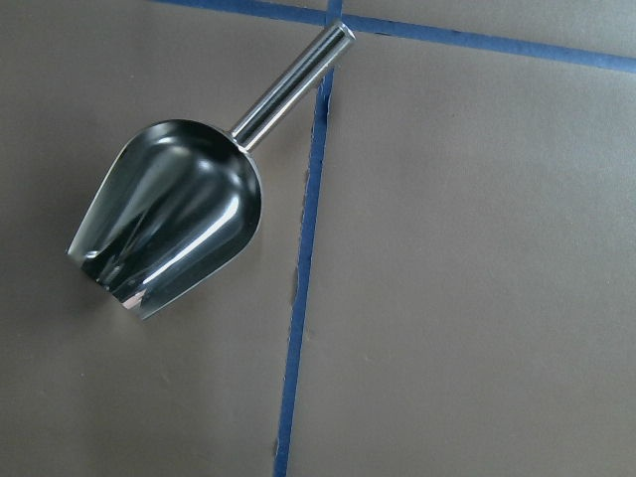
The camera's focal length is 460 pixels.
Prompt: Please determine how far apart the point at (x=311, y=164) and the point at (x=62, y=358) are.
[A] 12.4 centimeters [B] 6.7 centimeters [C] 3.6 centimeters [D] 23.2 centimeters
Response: D

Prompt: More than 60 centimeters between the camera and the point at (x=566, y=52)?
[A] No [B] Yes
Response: A

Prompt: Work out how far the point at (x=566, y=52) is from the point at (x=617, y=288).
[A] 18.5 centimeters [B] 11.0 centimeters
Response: A

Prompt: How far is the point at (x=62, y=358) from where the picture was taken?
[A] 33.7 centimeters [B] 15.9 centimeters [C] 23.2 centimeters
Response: A

